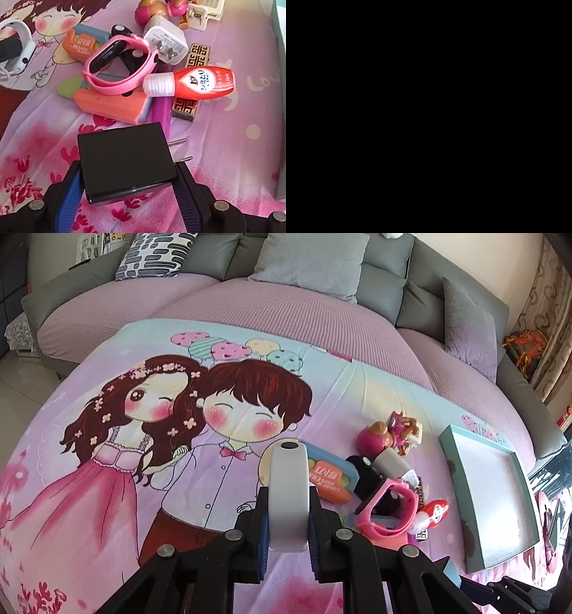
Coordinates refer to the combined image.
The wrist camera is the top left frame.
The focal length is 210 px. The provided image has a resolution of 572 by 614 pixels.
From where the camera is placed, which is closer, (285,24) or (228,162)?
(228,162)

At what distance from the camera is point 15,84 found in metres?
0.231

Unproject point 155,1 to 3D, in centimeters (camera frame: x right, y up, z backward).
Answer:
(1.6, 12.6, -20.2)

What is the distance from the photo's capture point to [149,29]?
0.576ft

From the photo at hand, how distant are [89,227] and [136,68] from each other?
14.2 centimetres

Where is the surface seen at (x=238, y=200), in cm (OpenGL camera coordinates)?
(7.5, -6.5, -13.9)

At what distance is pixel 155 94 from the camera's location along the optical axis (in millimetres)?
162

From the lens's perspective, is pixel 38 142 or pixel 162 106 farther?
pixel 38 142

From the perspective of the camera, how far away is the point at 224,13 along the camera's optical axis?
22.7 cm

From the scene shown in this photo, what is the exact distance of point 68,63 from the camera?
23.3 centimetres

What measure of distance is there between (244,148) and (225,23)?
0.501 feet

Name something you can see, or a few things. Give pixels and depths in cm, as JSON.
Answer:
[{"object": "pink watch", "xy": [120, 69], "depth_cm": 21.4}, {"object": "orange case", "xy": [82, 43], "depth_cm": 21.3}, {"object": "white charger", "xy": [164, 40], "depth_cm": 17.8}, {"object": "patterned brown box", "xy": [189, 106], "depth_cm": 17.1}, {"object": "red bottle", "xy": [194, 81], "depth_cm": 15.6}, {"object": "black plug adapter", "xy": [124, 162], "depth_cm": 10.8}]

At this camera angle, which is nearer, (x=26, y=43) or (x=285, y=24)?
(x=26, y=43)

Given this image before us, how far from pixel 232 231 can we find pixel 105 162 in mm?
72

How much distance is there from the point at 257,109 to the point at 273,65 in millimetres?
60

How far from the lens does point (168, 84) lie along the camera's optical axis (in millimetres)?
157

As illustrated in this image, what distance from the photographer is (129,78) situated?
160mm

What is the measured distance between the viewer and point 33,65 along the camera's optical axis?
0.797 ft
